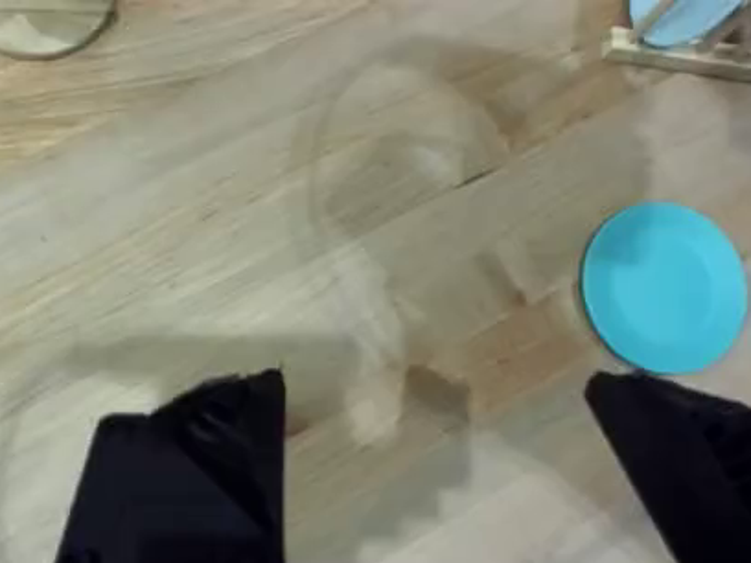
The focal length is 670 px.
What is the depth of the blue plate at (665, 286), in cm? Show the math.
True size ≈ 11.4 cm
Opposite edges: (582, 287), (746, 287)
Apparent size = 746 - 582 = 164 px
Distance from the camera = focal length · true size / apparent size = 670 · 11.4 / 164 = 46.6 cm
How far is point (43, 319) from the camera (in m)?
0.403
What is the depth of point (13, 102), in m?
0.417
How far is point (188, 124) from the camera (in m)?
0.427
